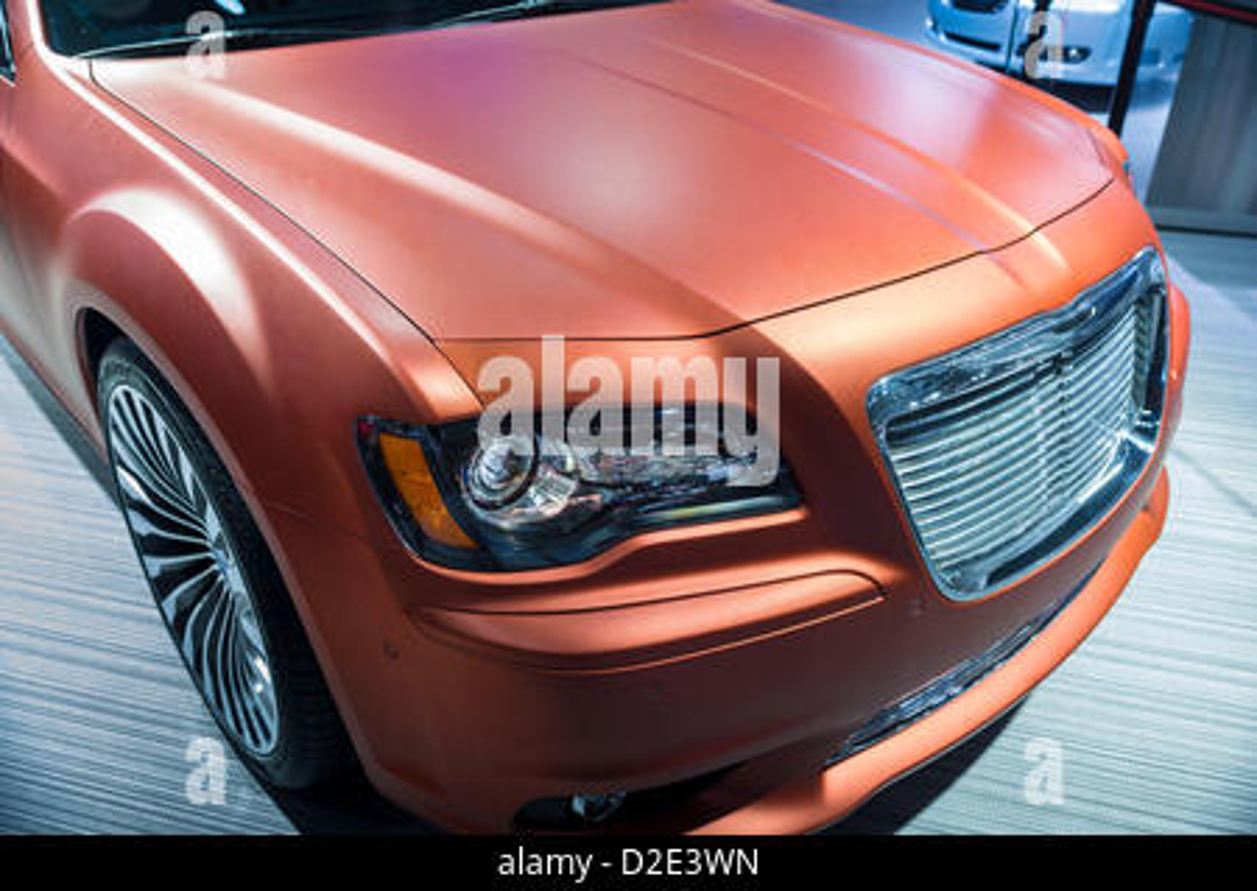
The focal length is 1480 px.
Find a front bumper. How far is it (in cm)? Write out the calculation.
Location: (727, 596)
Edges: (367, 763), (1180, 386)
Span in the image = sqrt((1180 - 367)^2 + (763 - 386)^2) = 896 px
Actual span: about 117.7 cm
Depth = focal length * actual span / span in the image = 1480 * 117.7 / 896 = 194.4 cm
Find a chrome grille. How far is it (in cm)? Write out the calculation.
Location: (1026, 431)
Edges: (920, 546), (1163, 275)
Span in the image = sqrt((1163 - 920)^2 + (546 - 275)^2) = 364 px
Actual span: about 52.4 cm
Depth = focal length * actual span / span in the image = 1480 * 52.4 / 364 = 213.1 cm
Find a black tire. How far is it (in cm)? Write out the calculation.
Location: (261, 587)
Edges: (115, 342), (317, 783)
Span in the image = sqrt((317 - 115)^2 + (783 - 342)^2) = 485 px
Actual span: about 71.7 cm
Depth = focal length * actual span / span in the image = 1480 * 71.7 / 485 = 218.8 cm
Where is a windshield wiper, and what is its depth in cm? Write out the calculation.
Location: (222, 40)
Edges: (76, 57), (378, 32)
Span in the image = sqrt((378 - 76)^2 + (57 - 32)^2) = 303 px
Actual span: about 53.6 cm
Depth = focal length * actual span / span in the image = 1480 * 53.6 / 303 = 261.8 cm
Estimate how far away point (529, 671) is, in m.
1.864
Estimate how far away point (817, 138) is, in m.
2.390
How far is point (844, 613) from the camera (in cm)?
194.8
